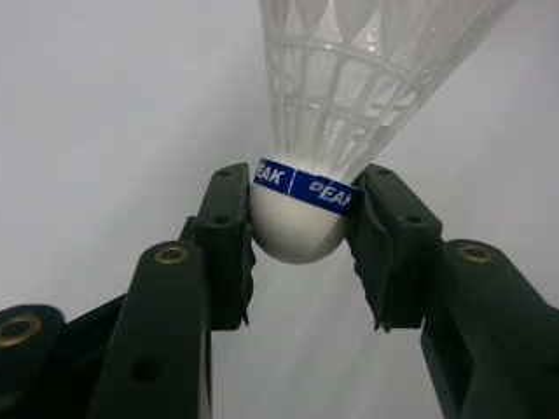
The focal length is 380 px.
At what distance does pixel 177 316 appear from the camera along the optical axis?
6.1 cm

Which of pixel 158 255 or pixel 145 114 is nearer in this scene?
pixel 158 255

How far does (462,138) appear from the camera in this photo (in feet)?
0.633

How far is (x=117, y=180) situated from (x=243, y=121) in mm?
71

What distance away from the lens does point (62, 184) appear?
190 mm

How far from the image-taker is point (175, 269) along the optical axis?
0.238ft

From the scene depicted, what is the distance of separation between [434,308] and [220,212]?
50 mm

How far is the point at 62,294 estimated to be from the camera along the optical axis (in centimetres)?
17.4

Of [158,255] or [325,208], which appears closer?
[158,255]

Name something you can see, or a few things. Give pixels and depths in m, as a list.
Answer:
- white plastic shuttlecock (315,112): 0.089 m

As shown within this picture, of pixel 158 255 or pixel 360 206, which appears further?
pixel 360 206

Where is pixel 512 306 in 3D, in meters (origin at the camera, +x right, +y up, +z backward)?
(0.038, -0.016, -0.062)

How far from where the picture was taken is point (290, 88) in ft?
0.293

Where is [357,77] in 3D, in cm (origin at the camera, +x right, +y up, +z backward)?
(1.7, 2.9, -8.4)

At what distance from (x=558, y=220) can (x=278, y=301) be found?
138 mm

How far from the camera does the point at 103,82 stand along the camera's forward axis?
206 millimetres

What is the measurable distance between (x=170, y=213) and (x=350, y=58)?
12.8 centimetres

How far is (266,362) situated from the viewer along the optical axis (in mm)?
165
